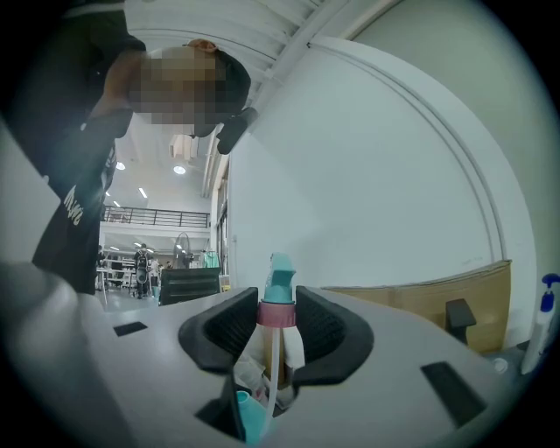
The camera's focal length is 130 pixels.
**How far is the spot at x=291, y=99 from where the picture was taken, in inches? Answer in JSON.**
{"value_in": 31.4}

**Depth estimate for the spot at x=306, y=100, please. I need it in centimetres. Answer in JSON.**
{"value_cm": 65.7}

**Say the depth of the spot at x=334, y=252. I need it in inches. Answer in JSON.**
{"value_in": 18.9}

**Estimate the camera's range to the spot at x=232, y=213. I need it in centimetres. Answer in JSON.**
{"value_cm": 201.9}

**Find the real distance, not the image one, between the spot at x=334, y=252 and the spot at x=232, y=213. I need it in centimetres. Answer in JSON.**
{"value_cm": 181.4}

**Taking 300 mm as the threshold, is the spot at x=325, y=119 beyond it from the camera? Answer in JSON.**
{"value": true}

